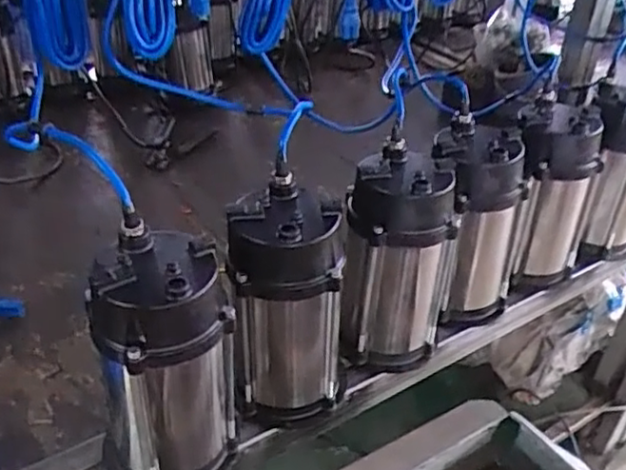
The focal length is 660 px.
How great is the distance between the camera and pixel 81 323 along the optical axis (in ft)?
2.874

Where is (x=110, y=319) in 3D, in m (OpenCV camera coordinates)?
(-0.171, 0.071, 0.561)

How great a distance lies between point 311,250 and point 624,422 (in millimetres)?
1307

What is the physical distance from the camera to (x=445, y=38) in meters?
1.868

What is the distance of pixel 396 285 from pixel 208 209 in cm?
51.1

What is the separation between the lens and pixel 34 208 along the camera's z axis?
3.698ft

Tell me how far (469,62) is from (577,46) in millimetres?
253

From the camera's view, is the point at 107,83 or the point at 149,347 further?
the point at 107,83

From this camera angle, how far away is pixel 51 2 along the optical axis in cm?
65.9

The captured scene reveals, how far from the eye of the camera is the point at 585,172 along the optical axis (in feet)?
2.865

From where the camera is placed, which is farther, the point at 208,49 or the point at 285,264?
the point at 208,49

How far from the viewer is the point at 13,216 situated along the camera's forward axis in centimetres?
109.0

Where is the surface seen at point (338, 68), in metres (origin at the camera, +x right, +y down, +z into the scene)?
(0.058, -0.384, 1.532)

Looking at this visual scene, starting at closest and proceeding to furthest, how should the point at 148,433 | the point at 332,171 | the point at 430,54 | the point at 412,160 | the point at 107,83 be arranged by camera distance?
the point at 148,433, the point at 412,160, the point at 332,171, the point at 107,83, the point at 430,54

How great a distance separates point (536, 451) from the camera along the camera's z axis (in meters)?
0.760

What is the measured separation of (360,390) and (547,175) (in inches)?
14.56

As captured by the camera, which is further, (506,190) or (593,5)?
(593,5)

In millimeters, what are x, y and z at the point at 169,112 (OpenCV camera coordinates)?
(-287, -245, 1330)

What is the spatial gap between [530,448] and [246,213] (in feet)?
1.405

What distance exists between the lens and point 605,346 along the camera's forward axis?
1563 mm

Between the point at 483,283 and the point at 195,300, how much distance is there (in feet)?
1.522

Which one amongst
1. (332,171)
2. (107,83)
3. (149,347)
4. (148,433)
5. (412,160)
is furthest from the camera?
(107,83)

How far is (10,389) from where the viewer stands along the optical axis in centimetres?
77.8
